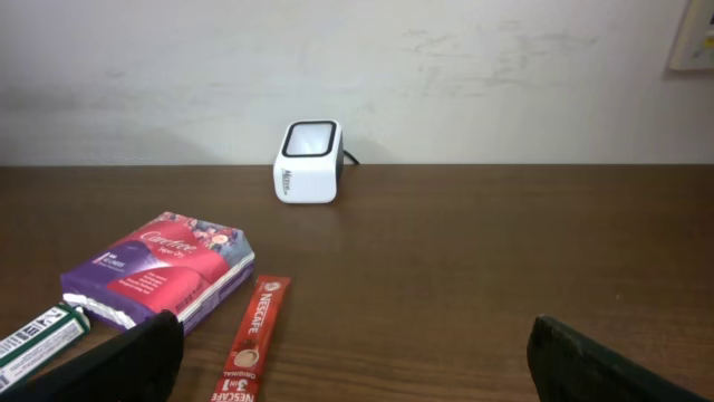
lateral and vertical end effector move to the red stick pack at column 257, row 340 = 3.2 inches to the left and 6.4 inches down
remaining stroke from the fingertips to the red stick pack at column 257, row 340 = 6.1 inches
